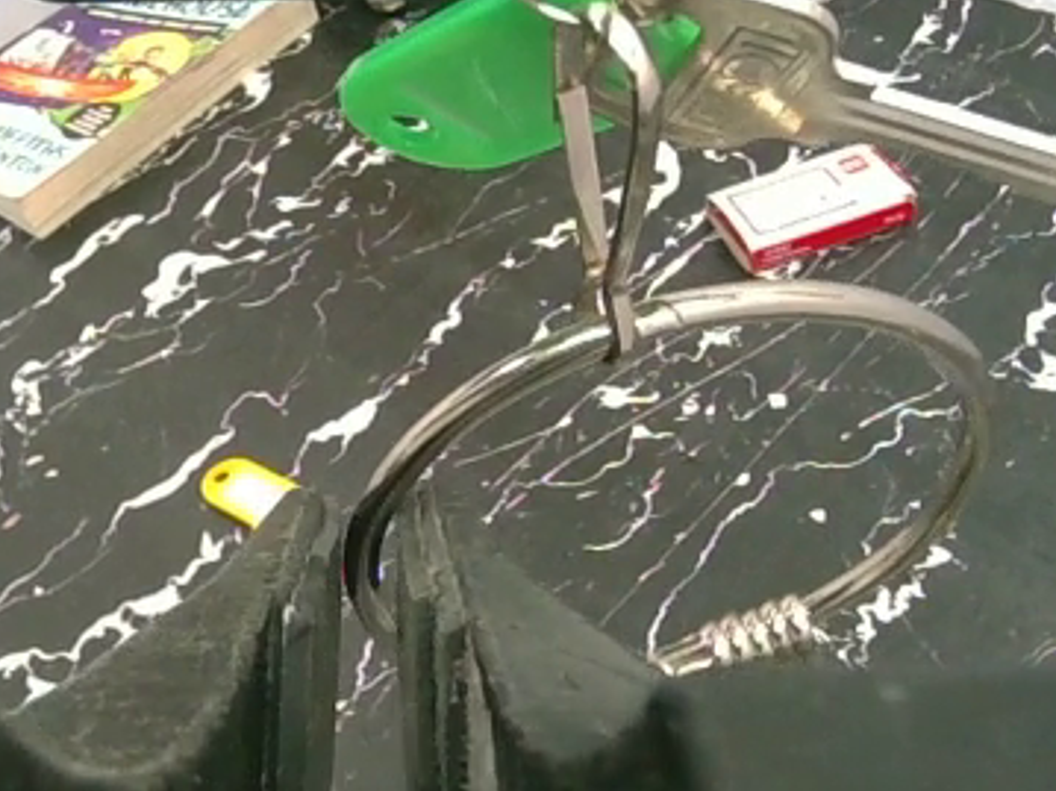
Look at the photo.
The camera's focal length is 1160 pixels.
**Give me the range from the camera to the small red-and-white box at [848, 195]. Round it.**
45 centimeters

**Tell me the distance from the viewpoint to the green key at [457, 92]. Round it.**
11 centimeters

